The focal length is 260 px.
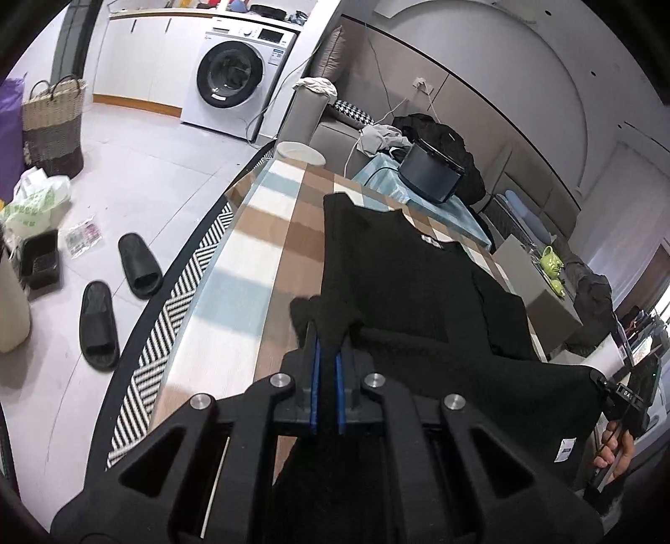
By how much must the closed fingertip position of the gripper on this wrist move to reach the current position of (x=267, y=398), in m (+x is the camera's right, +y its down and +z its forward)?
(-0.018, 0.006, -0.059)

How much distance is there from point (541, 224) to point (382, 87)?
2.465 metres

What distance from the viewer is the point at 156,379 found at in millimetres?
548

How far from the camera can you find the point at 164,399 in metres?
0.157

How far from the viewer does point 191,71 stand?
59.06 inches

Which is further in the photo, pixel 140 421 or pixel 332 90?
pixel 332 90

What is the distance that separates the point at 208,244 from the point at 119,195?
59.6 centimetres

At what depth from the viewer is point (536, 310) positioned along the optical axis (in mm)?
796

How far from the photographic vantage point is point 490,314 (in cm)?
44.8

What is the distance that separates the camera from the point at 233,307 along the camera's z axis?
9.81 inches

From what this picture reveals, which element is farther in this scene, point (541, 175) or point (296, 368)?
point (541, 175)

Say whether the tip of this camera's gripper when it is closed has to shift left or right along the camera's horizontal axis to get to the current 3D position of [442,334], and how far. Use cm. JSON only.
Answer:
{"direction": "right", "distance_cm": 17.1}

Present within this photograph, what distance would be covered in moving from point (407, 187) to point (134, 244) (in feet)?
4.145

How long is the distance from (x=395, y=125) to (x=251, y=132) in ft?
3.955

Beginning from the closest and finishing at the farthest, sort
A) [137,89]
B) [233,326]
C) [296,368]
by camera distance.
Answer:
1. [296,368]
2. [233,326]
3. [137,89]

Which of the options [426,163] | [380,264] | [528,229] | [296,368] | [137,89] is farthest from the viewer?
[528,229]

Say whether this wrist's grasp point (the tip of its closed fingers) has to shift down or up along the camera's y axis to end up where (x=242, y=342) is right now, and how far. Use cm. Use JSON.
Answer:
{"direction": "down", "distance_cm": 3.8}

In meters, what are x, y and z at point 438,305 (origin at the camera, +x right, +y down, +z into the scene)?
(0.183, 0.067, 0.393)

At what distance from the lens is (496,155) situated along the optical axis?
8.080 feet

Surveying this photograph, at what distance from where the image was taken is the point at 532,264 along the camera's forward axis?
897mm

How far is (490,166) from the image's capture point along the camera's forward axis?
8.415ft

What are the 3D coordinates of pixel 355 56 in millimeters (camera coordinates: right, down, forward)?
(294, -2028, 1942)

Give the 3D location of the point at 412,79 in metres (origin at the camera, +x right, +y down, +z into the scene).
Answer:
(0.889, -1.884, 2.074)

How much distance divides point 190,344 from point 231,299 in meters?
0.068

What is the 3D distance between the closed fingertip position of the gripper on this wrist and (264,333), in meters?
0.133

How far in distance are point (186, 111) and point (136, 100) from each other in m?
0.657

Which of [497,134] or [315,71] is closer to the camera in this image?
[315,71]
